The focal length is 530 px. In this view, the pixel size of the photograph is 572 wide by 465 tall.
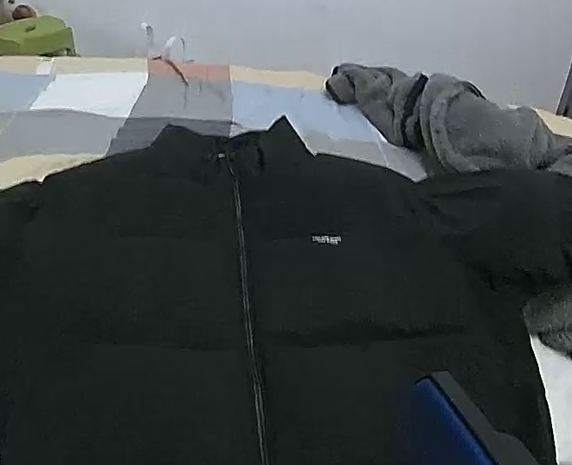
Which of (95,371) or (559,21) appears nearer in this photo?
(95,371)

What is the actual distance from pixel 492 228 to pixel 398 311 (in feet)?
0.49

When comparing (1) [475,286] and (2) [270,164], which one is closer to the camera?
(1) [475,286]

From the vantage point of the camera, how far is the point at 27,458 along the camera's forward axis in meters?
0.34

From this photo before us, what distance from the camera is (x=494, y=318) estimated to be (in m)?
0.52

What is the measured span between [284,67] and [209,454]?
1756 millimetres

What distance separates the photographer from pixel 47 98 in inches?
33.62

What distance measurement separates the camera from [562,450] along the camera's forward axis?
1.498 ft

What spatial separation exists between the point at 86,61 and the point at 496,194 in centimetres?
81.7

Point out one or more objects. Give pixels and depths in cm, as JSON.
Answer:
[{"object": "black puffer jacket", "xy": [189, 389], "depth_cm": 42.3}, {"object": "grey fleece garment", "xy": [475, 125], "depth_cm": 77.7}]

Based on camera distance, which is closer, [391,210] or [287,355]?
[287,355]

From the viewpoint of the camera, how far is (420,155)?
85.9cm

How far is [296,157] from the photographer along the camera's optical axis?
0.70m

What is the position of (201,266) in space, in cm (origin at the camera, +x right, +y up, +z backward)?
(-8.8, -3.5, -55.1)

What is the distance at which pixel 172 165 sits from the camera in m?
0.66

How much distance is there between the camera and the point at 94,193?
604 mm

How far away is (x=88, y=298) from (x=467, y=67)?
1.88m

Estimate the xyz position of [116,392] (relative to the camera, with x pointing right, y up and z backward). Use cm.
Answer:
(-13.5, -13.2, -40.6)
